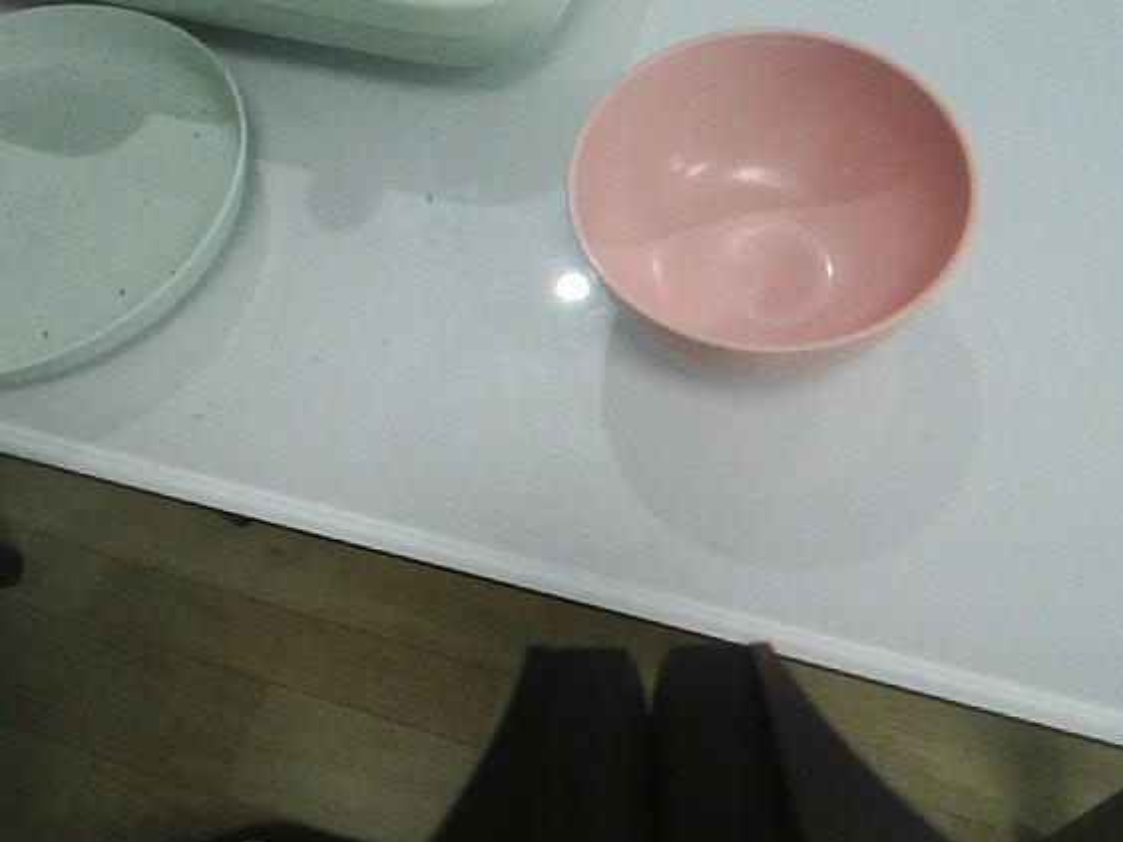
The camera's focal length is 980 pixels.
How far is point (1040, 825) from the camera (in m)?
1.014
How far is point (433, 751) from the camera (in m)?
1.068
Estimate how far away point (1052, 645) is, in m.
0.315
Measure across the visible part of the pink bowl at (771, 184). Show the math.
Actual size ≈ 13.2 cm
Opposite edges: (568, 191), (972, 191)
Size in pixels = 972 - 568 = 404 px
